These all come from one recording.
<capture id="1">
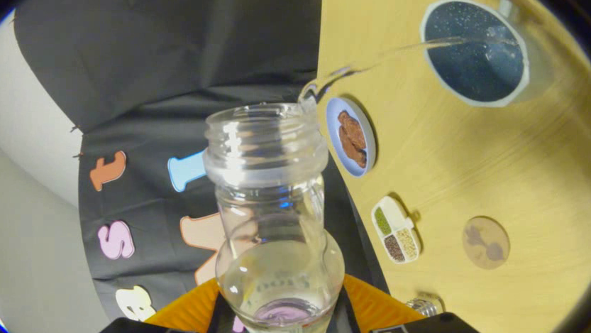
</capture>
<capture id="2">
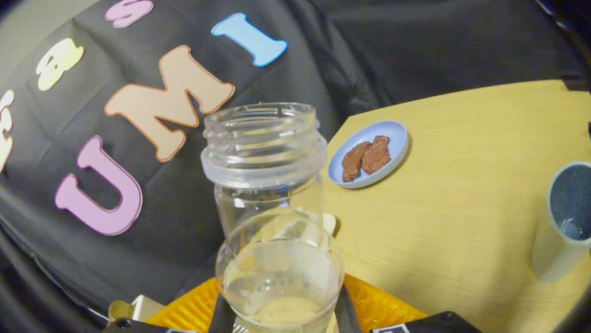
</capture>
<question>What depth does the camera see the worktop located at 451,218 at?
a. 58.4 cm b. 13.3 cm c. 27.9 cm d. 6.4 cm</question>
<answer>c</answer>
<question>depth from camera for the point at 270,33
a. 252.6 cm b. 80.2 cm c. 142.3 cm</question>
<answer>b</answer>
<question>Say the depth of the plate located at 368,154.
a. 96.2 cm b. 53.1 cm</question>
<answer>b</answer>
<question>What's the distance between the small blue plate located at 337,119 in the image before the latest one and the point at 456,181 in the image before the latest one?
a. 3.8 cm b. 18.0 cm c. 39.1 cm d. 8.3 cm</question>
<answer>c</answer>
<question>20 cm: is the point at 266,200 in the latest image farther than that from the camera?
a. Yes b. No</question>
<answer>b</answer>
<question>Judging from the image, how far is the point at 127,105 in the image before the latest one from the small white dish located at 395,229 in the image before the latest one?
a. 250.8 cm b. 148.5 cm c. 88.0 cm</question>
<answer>b</answer>
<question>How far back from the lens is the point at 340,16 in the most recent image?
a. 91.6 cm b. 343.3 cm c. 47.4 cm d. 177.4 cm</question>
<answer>a</answer>
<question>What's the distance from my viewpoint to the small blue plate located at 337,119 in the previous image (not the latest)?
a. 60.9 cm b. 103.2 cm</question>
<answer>a</answer>
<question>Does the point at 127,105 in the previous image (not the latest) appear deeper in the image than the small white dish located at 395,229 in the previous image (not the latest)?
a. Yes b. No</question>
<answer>a</answer>
